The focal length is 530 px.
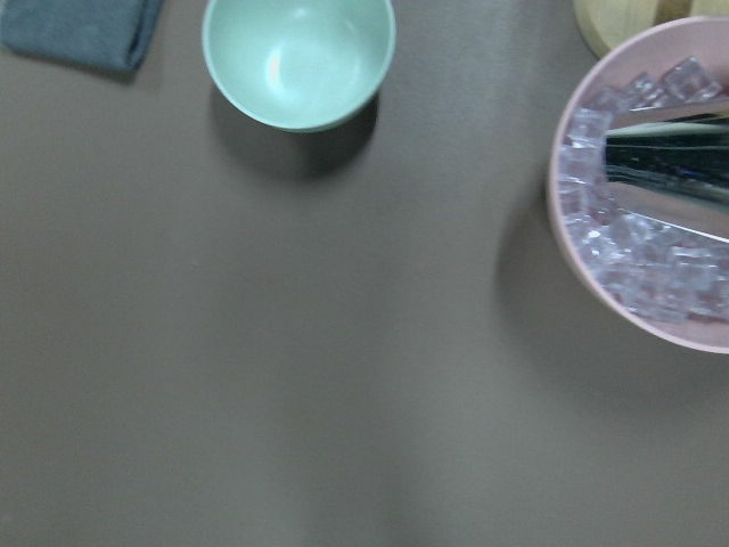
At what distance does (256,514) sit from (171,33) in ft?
1.333

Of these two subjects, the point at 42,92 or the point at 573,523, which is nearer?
the point at 573,523

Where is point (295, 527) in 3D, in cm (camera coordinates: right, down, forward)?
(-5.5, 19.9, 41.0)

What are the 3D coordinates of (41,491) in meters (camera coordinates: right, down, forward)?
(-0.269, 0.182, 0.435)

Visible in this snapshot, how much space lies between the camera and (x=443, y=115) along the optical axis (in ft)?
1.393

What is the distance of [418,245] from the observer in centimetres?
41.8

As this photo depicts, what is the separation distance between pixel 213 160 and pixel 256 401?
0.203m

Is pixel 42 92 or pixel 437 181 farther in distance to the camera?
pixel 42 92

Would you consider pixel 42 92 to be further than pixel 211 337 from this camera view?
Yes

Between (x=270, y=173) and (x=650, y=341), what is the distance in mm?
324

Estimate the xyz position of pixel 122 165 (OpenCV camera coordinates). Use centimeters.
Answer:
(-20.8, -9.1, 45.1)

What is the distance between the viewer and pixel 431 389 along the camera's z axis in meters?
0.408

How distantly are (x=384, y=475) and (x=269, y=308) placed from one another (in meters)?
0.159

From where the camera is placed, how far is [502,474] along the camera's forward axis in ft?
1.305

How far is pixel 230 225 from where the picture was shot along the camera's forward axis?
17.17 inches

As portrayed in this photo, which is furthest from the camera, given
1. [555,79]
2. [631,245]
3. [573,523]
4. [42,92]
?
[42,92]

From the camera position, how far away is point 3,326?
450mm

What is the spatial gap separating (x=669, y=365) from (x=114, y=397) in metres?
0.437

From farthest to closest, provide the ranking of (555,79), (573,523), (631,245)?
(555,79), (573,523), (631,245)

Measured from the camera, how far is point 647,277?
35.7cm

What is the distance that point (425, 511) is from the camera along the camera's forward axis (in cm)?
40.1

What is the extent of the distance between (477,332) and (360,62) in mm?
237

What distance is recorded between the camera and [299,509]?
1.350ft
